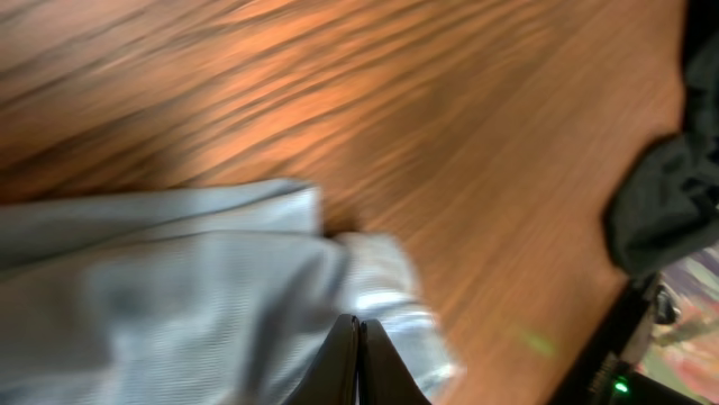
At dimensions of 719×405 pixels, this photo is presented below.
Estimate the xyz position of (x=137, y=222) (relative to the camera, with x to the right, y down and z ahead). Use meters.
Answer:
(-0.061, 0.005, 0.099)

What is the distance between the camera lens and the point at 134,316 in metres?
0.095

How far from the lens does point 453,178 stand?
179mm

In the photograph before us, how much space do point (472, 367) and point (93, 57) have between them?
240mm

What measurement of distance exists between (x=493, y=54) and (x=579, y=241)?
0.607ft

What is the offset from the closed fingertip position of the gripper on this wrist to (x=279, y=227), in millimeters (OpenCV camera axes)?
(-27, -26, 28)

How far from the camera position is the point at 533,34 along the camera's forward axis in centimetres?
19.2

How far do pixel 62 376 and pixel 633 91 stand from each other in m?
0.374

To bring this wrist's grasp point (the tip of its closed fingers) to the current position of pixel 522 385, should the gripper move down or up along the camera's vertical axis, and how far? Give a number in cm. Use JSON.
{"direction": "down", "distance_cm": 10.8}

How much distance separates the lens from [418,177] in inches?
6.46

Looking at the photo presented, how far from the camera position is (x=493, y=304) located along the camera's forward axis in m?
0.228

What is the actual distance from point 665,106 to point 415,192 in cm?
32.7

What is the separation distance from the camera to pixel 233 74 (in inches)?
4.27

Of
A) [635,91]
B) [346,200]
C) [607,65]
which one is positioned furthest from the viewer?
[635,91]

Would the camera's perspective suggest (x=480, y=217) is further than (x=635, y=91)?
No

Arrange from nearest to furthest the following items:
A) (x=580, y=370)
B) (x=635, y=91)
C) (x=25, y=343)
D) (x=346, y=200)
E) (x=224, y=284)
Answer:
1. (x=25, y=343)
2. (x=224, y=284)
3. (x=346, y=200)
4. (x=635, y=91)
5. (x=580, y=370)

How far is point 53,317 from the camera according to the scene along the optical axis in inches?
3.37

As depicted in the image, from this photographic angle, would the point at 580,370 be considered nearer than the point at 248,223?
No

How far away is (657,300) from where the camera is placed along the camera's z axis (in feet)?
1.264

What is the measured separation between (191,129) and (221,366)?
0.071m

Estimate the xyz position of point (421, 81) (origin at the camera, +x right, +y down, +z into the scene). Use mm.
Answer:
(25, -51, 153)

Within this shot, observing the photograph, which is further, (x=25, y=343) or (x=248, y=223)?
(x=248, y=223)

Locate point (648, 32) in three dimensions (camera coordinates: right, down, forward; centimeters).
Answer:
(22.4, -13.3, 28.1)

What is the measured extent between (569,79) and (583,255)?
151 mm

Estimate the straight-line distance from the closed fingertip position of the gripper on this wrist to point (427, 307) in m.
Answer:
0.101

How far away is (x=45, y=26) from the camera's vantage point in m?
0.082

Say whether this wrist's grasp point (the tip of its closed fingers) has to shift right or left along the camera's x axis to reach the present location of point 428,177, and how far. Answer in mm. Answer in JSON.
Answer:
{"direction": "right", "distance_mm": 32}
